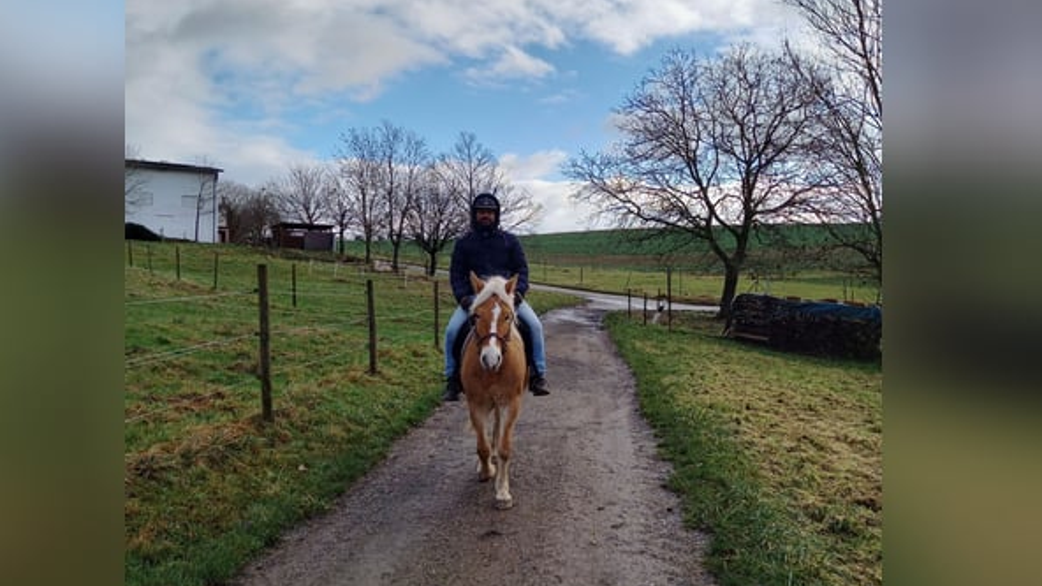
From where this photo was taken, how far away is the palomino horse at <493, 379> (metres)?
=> 4.90 metres
